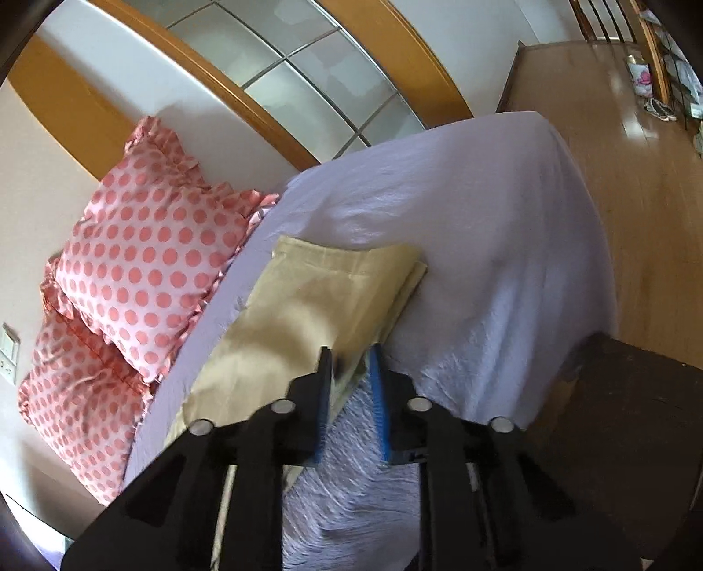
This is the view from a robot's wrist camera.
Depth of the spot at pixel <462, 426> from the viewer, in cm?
6.5 cm
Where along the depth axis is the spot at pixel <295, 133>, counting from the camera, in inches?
40.2 in
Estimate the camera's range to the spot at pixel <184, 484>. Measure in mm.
42 mm
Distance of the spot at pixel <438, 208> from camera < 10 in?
yep
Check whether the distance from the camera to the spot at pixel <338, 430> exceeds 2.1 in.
yep
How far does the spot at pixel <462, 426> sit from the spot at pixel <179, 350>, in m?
0.473 m
